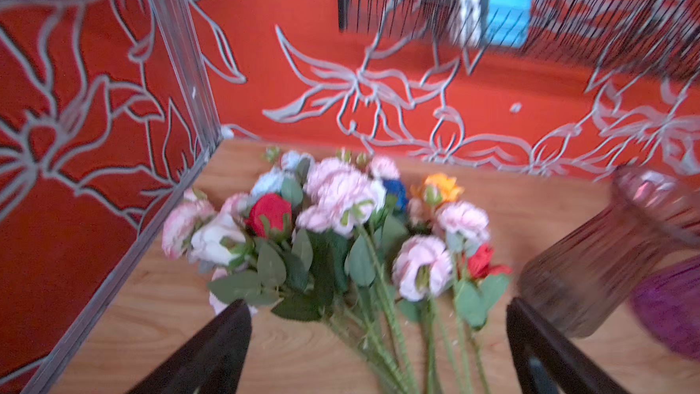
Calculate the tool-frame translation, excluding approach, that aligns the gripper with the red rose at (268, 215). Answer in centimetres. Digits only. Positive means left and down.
(+13.1, +11.9)
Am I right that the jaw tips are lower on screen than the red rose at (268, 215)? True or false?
True.
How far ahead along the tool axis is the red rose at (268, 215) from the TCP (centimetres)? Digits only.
20.8
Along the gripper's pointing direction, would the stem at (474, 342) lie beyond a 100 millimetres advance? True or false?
True.
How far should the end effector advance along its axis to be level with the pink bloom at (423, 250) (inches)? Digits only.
7.5
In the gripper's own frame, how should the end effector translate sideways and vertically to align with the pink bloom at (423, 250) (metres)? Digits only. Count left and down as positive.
(-0.063, +0.159)
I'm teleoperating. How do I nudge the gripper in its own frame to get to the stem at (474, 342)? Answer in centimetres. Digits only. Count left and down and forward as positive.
(-12.8, +26.2, +14.5)
